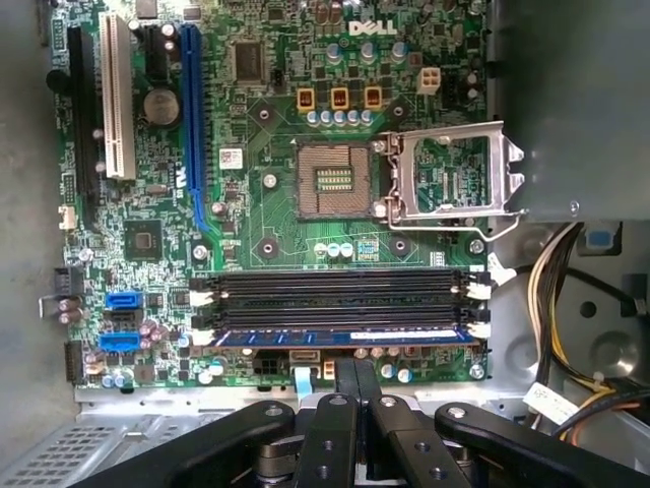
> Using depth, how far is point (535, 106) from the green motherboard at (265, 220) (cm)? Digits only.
14.9
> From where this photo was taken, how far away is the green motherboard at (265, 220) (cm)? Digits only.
22.9
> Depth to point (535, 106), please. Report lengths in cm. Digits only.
18.9
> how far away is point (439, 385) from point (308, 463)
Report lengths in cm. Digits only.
18.0
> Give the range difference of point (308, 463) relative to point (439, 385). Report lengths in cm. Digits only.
-16.0
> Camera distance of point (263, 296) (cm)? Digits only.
22.6
